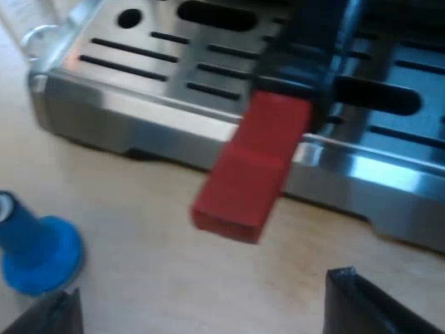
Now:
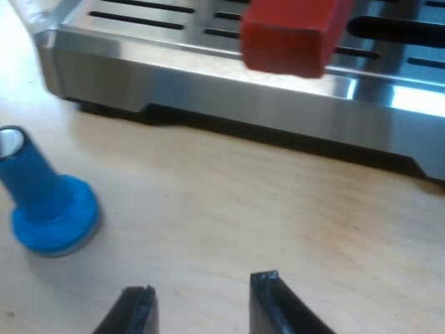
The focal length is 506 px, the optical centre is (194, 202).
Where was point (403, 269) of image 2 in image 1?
hidden
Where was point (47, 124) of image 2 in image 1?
[35, 156]
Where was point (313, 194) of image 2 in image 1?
[280, 237]
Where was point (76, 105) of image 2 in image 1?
[65, 138]
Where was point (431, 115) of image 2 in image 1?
[381, 185]
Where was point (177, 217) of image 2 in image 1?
[156, 257]
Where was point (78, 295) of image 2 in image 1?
out of view
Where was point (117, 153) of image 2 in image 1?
[101, 189]
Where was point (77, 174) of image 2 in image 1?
[65, 211]
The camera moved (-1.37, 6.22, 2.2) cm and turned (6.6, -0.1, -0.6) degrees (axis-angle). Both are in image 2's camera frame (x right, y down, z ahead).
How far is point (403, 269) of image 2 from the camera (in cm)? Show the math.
Same point in image 1: hidden, so can't triangulate
Depth by eye ≈ 25.0 cm
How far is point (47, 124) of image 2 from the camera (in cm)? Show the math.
Same point in image 1: (35, 156)
Lens distortion: small
With the camera's turn undone = (35, 156) rotated by (-6.6, 0.1, 0.6) degrees = (37, 213)
Parallax in y = 213 - 124 = 89 px
Pixels from centre = 213 - 202 = 11 px
Depth = (focal length × move down - pixels from centre × move ahead) / parallax = (506 × 6.22 - 11 × 2.2) / 89 = (3147.32 - 24.2) / 89 = 3123.12 / 89 = 35.1 cm
